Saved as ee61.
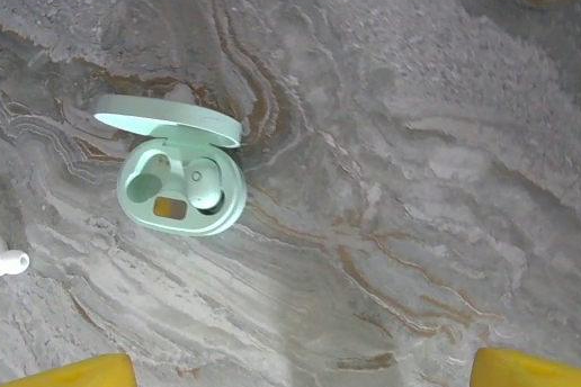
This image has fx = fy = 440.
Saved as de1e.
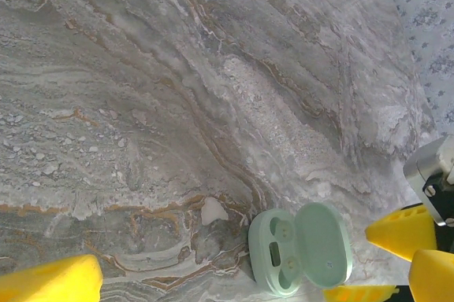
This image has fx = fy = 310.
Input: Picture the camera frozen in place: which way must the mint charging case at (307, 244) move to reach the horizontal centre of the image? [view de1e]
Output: Left
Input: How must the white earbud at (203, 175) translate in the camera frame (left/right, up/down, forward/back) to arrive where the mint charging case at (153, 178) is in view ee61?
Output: Left by 25 mm, down by 1 mm and forward by 13 mm
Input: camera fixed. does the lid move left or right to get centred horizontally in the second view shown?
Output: Left
